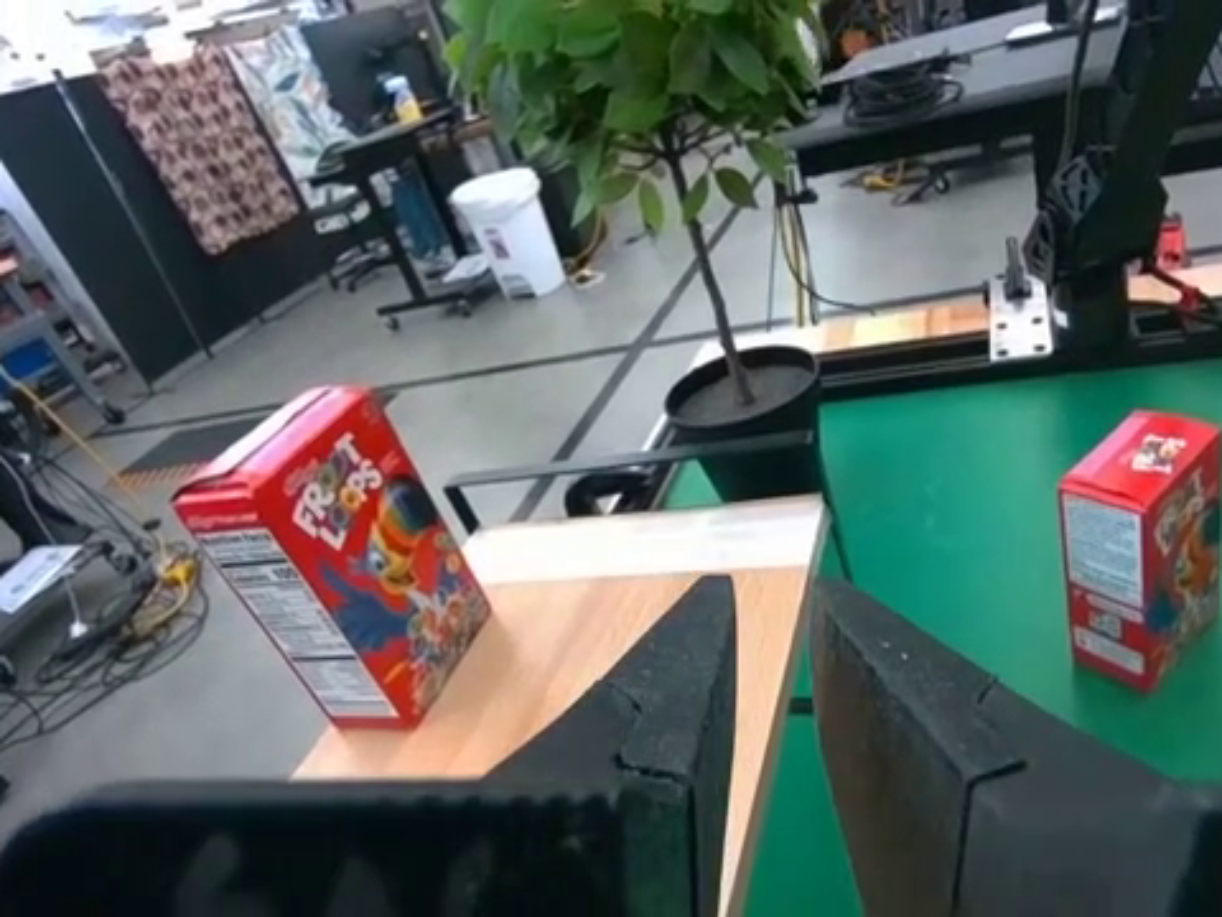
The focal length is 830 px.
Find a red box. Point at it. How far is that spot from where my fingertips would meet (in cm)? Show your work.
Where the fingertips would meet: pixel (773, 611), depth ≈ 11.0 cm
Red box: pixel (309, 513), depth ≈ 29.5 cm
Ahead = object depth − fingertip depth = 29.5 − 11.0 = 18.5 cm
Right of the fingertips ≈ -14.9 cm
Down from the fingertips ≈ -0.2 cm
Straight-line distance = √(ahead² + right² + down²) = √(18.5² + (-14.9)² + (-0.2)²) = 23.8 cm
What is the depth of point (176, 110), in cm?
464.2
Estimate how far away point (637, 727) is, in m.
0.066
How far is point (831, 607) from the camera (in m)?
0.094
